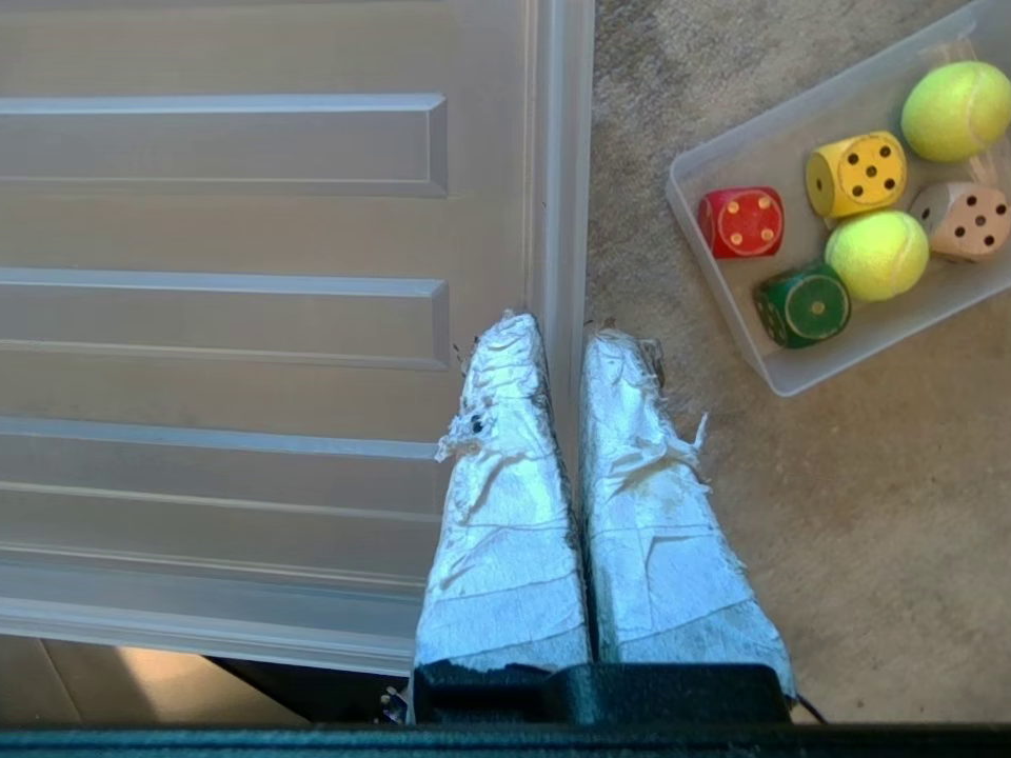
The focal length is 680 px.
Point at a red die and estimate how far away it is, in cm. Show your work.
Pixel: (739, 214)
Endpoints: (701, 225), (783, 220)
Size in pixels = √((783 - 701)² + (225 - 220)²) = 82 px
Real size ≈ 5.4 cm
Depth = focal length · real size / size in pixels = 680 · 5.4 / 82 = 44.8 cm
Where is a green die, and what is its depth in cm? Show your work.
Pixel: (800, 298)
Endpoints: (789, 271), (818, 341)
Size in pixels = √((818 - 789)² + (341 - 271)²) = 76 px
Real size ≈ 5.3 cm
Depth = focal length · real size / size in pixels = 680 · 5.3 / 76 = 47.4 cm
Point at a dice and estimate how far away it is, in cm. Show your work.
Pixel: (857, 166)
Endpoints: (848, 138), (864, 211)
Size in pixels = √((864 - 848)² + (211 - 138)²) = 75 px
Real size ≈ 5.0 cm
Depth = focal length · real size / size in pixels = 680 · 5.0 / 75 = 45.3 cm
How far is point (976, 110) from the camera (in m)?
0.432
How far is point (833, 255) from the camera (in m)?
0.475
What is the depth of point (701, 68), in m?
0.490
